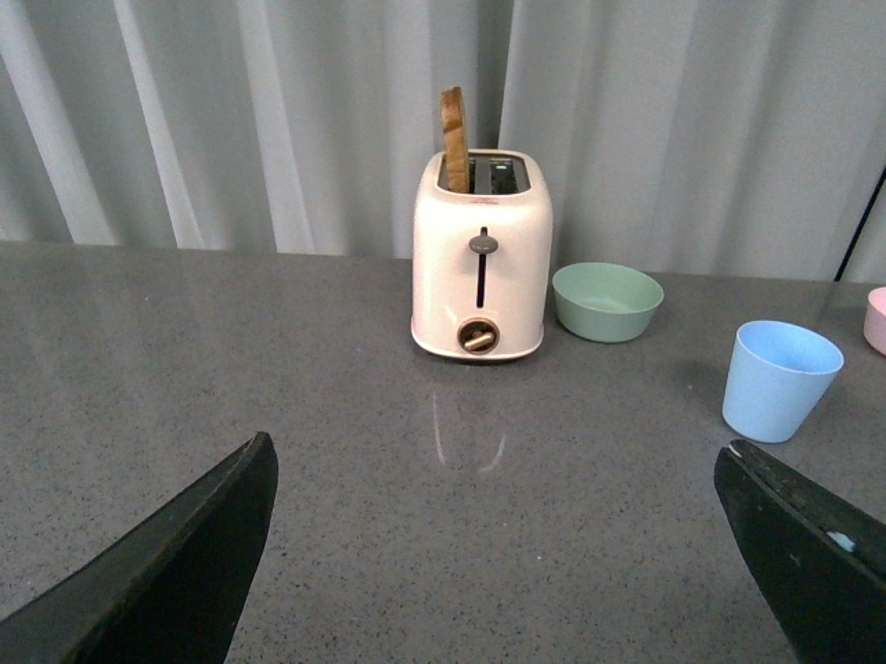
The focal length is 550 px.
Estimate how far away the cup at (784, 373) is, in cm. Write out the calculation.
Actual size ~ 10.3 cm
Edges: (771, 441), (794, 326)
Size in pixels = sqrt((794 - 771)**2 + (441 - 326)**2) = 117 px
Distance = focal length * actual size / size in pixels = 550 * 10.3 / 117 = 48.4 cm
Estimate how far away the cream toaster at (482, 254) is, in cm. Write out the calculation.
Actual size ~ 12.2 cm
Edges: (413, 252), (548, 257)
Size in pixels = sqrt((548 - 413)**2 + (257 - 252)**2) = 135 px
Distance = focal length * actual size / size in pixels = 550 * 12.2 / 135 = 49.7 cm
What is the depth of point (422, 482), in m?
0.424
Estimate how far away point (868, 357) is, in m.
0.584
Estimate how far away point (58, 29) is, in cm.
65.2
